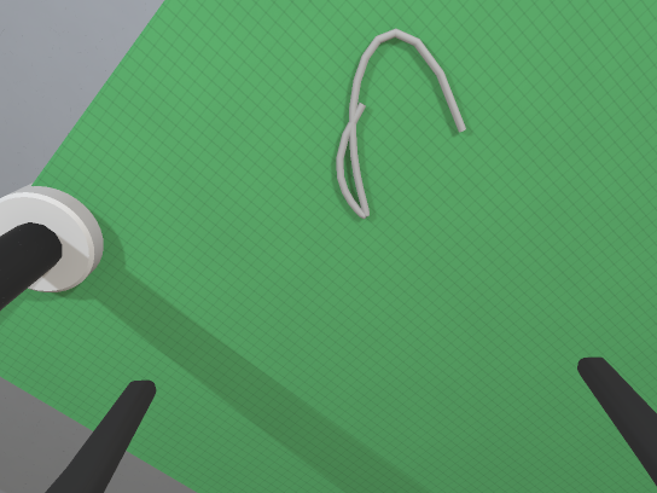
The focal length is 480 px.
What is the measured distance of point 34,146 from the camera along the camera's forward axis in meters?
1.254

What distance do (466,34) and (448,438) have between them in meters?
0.394

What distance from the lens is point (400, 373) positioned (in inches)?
18.67

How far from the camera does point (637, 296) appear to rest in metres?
0.437

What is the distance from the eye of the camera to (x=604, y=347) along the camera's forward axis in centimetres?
46.0

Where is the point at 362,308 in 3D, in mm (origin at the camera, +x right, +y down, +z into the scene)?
(32, 58, 445)

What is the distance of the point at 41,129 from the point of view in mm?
1237

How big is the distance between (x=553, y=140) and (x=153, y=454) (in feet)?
1.632

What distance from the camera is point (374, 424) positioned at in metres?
0.500

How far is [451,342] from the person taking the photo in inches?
18.07

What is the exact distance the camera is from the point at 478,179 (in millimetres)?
394

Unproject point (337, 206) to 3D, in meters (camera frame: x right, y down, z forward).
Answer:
(0.008, -0.034, 0.405)

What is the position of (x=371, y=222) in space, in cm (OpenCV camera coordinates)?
(3.7, -2.0, 41.1)

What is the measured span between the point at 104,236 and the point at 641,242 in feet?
1.542

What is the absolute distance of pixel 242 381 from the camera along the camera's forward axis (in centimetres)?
47.9

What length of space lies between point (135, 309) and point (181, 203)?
4.57 inches
